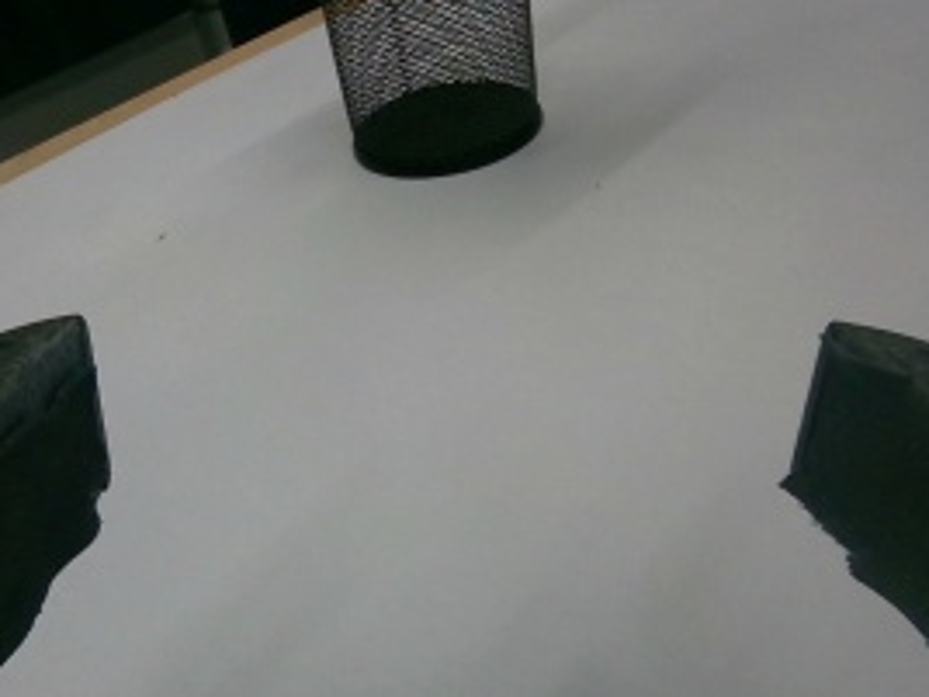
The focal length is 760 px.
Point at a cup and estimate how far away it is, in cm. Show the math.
Location: (435, 60)
Edge pixels: (336, 74), (533, 58)
Span in the image = √((533 - 336)² + (74 - 58)²) = 198 px
Actual span ≈ 8.0 cm
Distance = focal length · actual span / span in the image = 760 · 8.0 / 198 = 30.7 cm
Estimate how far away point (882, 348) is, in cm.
8.1
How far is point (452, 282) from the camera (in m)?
0.25
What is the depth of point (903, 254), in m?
0.21
